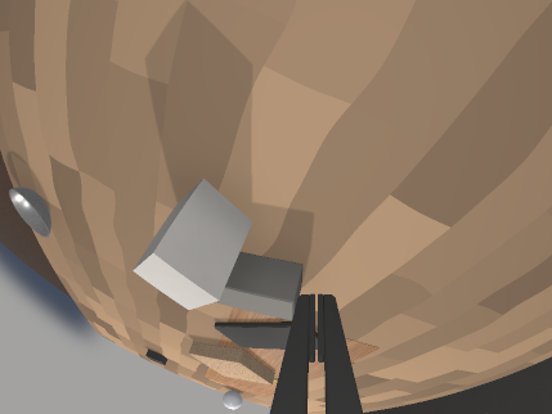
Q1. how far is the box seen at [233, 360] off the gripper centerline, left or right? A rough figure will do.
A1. Left 14 cm

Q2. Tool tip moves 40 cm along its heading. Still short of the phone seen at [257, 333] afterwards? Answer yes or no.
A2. No

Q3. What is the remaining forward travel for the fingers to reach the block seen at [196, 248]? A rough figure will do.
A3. About 6 cm

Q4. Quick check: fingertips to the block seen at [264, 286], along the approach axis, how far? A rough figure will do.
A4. About 9 cm

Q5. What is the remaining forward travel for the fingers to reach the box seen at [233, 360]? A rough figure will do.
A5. About 20 cm

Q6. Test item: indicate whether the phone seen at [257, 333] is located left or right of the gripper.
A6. Left

